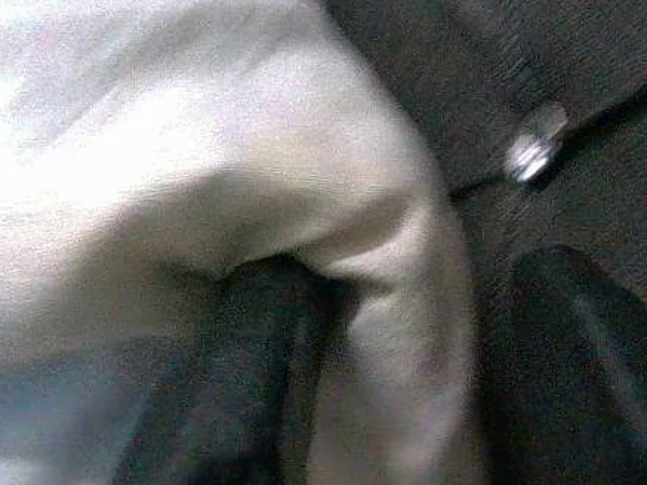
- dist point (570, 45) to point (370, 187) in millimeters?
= 73
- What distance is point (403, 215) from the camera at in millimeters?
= 85
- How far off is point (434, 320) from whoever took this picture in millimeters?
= 94
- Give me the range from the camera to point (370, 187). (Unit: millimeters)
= 82
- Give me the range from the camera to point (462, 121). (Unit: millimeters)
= 158
